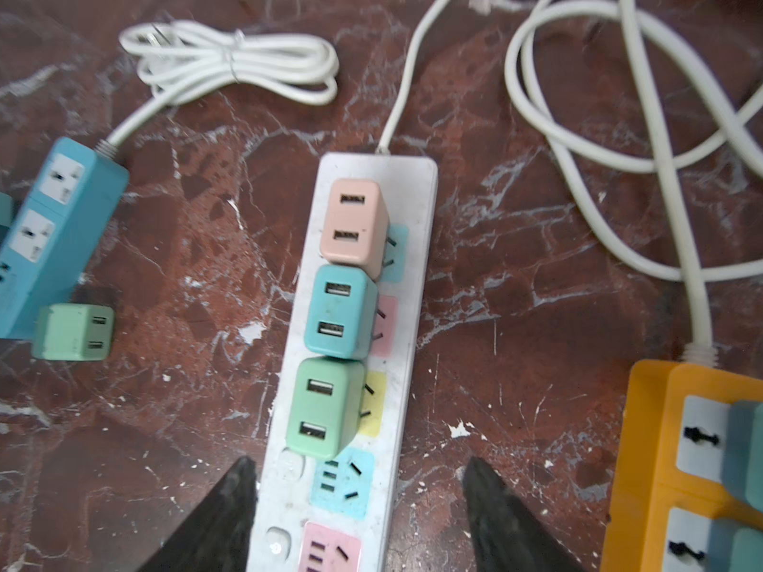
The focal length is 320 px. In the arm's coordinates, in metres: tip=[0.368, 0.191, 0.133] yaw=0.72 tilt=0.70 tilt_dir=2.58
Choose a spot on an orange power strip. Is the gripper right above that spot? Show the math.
Orange power strip: pixel (653, 446)
Going straight down, the gripper lands at: (391, 416)
Gap right in the picture ~ 0.129 m
Gap up in the picture ~ -0.011 m
Picture right, in the arm's axes = (cos(yaw), sin(yaw)) = (cos(0.72), sin(0.72)) = (0.752, 0.659)
Picture up, in the arm's axes = (-sin(yaw), cos(yaw)) = (-0.659, 0.752)
Move = gap right * picture right + gap up * picture up = 0.129 * (0.752, 0.659) + (-0.011) * (-0.659, 0.752) = (0.104, 0.077) m
Goal = tip + move = (0.368, 0.191) + (0.104, 0.077) = (0.472, 0.268) m
Length of the move = sqrt(0.104**2 + 0.077**2) = 0.129 m
Lined up (within 0.02 m)? 0.129 >= 0.02, so no
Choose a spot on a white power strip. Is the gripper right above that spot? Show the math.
White power strip: pixel (421, 208)
Going straight down, the gripper lands at: (391, 416)
Gap right in the picture ~ 0.022 m
Gap up in the picture ~ 0.115 m
Picture right, in the arm's axes = (cos(yaw), sin(yaw)) = (cos(0.72), sin(0.72)) = (0.752, 0.659)
Picture up, in the arm's axes = (-sin(yaw), cos(yaw)) = (-0.659, 0.752)
Move = gap right * picture right + gap up * picture up = 0.022 * (0.752, 0.659) + 0.115 * (-0.659, 0.752) = (-0.059, 0.101) m
Goal = tip + move = (0.368, 0.191) + (-0.059, 0.101) = (0.309, 0.292) m
Length of the move = sqrt((-0.059)**2 + 0.101**2) = 0.117 m
Lined up (within 0.02 m)? 0.117 >= 0.02, so no
